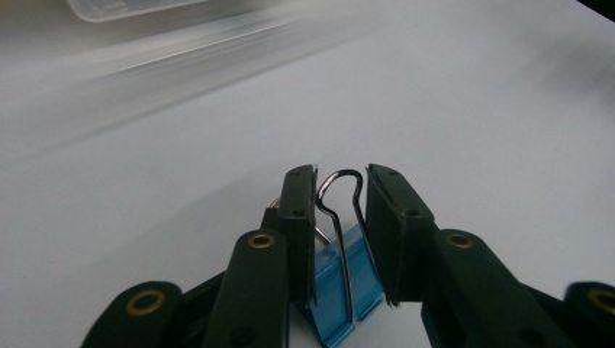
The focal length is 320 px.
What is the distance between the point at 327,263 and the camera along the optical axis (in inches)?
4.19

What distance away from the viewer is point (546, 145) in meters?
0.20

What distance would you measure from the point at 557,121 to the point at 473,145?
0.09 m

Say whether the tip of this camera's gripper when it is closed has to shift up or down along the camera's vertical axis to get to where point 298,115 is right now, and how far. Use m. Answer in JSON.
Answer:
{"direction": "up", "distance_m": 0.038}

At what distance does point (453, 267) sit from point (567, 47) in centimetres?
33.5

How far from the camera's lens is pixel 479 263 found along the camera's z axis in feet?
0.20

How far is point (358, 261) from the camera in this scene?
4.37 inches

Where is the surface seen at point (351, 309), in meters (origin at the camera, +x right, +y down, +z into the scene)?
(0.015, 0.047, 0.108)

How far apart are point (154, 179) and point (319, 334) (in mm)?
85

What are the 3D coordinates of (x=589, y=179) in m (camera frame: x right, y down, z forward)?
(0.172, 0.003, 0.191)

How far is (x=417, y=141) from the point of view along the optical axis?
0.567ft

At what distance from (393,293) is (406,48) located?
0.19 meters

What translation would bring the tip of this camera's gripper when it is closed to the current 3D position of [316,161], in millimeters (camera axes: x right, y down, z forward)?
(-5, -13, 36)

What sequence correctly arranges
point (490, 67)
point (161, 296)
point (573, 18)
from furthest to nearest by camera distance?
point (573, 18) > point (490, 67) > point (161, 296)

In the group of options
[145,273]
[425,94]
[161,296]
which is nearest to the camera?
[161,296]

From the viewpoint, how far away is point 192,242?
0.379 ft

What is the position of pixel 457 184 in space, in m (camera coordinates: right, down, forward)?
(0.077, 0.006, 0.163)

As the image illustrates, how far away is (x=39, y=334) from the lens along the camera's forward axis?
91 millimetres

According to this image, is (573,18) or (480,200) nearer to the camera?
(480,200)

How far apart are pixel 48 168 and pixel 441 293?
0.453 feet

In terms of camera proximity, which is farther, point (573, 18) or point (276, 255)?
point (573, 18)

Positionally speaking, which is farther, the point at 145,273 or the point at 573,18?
the point at 573,18

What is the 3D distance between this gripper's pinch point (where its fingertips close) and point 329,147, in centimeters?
4.7

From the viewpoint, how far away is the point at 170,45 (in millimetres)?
167

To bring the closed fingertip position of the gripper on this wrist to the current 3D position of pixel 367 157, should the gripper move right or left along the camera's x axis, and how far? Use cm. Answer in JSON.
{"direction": "right", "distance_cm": 2.0}

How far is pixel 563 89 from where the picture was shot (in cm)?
24.2

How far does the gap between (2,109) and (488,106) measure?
0.838ft
